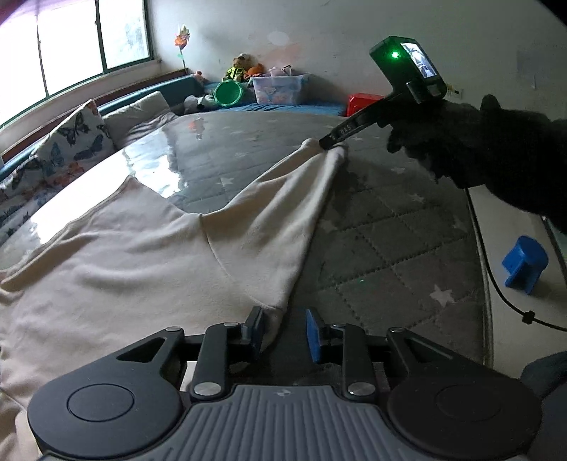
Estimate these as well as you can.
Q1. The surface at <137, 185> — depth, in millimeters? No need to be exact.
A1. ~339 mm

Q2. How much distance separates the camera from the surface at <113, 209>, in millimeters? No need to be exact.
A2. ~299 mm

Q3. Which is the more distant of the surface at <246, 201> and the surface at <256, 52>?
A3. The surface at <256, 52>

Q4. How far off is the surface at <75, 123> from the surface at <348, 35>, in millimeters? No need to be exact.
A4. ~2003 mm

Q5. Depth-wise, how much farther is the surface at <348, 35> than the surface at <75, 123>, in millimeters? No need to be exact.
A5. ~271 mm

